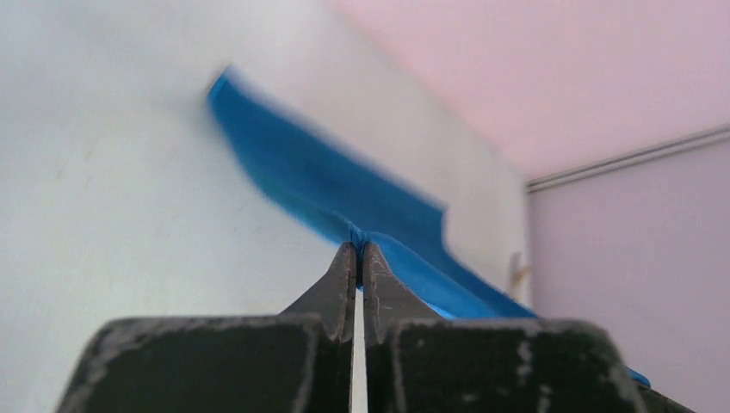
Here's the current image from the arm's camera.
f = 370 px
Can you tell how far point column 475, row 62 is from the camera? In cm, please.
Roughly 72.8 centimeters.
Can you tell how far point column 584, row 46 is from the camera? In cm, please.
Roughly 66.4 centimeters.
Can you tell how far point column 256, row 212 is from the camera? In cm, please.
Roughly 48.1 centimeters.
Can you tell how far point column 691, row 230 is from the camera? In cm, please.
Roughly 77.1 centimeters.
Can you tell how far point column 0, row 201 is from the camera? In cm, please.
Roughly 31.9 centimeters.
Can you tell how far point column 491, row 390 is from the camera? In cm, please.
Roughly 3.0 centimeters.
